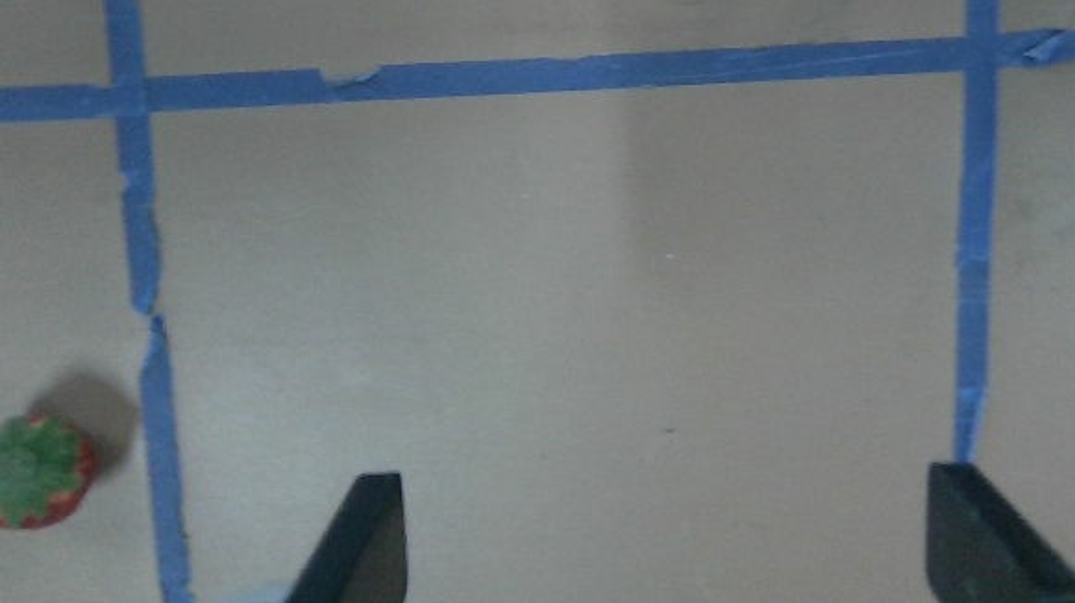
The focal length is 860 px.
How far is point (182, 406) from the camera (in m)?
0.251
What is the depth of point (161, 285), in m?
0.247
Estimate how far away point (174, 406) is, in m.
0.251
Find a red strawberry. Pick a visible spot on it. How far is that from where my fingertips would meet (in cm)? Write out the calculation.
Where the fingertips would meet: at (660, 488), depth: about 16.0 cm
Red strawberry: at (47, 457), depth: about 23.1 cm
Forward = object depth - fingertip depth = 23.1 - 16.0 = 7.1 cm
Right of the fingertips: about -16.0 cm
Down from the fingertips: about 1.8 cm
Distance = sqrt(forward^2 + right^2 + down^2) = sqrt(7.1^2 + (-16.0)^2 + 1.8^2) = 17.6 cm
